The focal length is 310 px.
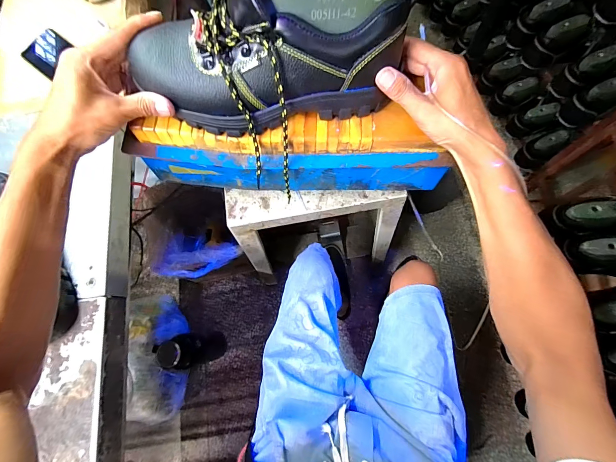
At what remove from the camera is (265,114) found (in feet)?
1.082

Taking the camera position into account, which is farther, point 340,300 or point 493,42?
point 493,42

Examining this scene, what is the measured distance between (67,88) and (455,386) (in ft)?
2.301

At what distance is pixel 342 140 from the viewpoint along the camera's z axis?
353mm

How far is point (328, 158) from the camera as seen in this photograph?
0.374 meters

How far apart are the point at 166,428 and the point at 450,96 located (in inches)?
47.11

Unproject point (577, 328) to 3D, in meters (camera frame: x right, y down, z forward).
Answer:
(0.243, 0.088, 0.275)

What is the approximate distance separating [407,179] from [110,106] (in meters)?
0.353

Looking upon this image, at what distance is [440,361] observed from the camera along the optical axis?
1.750ft

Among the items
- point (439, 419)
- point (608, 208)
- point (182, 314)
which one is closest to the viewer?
point (439, 419)

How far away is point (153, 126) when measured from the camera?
13.51 inches

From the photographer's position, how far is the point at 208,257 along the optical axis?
0.841 metres

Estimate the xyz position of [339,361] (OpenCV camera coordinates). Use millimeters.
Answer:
(54, 226, 528)

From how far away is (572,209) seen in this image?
26.32 inches

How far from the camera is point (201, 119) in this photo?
1.097ft

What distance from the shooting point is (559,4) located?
32.68 inches

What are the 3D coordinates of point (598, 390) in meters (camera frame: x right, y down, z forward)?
(0.247, 0.135, 0.260)

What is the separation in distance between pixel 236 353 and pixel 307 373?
64.8 cm

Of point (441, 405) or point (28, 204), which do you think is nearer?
point (28, 204)

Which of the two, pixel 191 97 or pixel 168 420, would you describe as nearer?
pixel 191 97

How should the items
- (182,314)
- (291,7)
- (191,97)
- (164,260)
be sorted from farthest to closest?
(182,314) → (164,260) → (191,97) → (291,7)

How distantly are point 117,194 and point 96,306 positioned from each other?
175mm

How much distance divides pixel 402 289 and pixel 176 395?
0.805 meters
